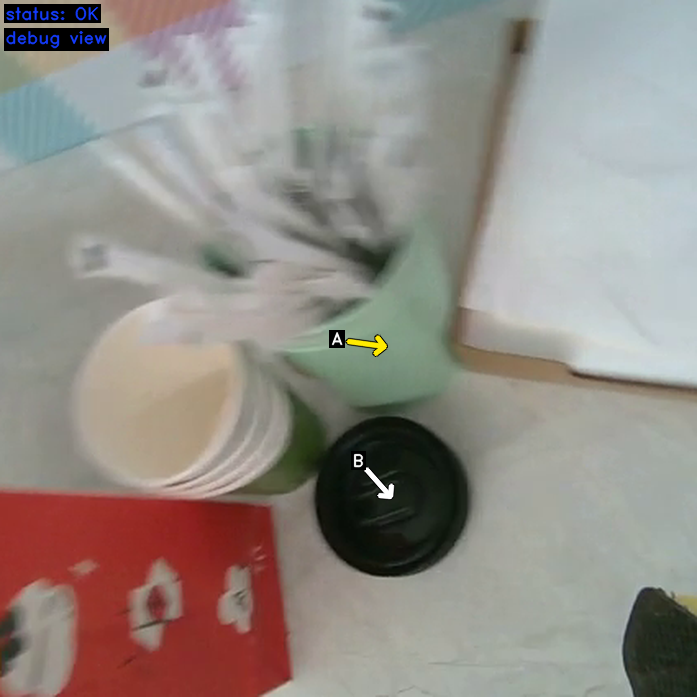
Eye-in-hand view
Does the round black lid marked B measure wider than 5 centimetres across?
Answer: Yes
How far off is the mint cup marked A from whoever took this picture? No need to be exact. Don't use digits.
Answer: Thirty-one centimetres
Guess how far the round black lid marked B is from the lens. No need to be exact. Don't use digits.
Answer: Thirty-eight centimetres
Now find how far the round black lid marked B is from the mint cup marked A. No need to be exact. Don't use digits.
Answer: Eleven centimetres
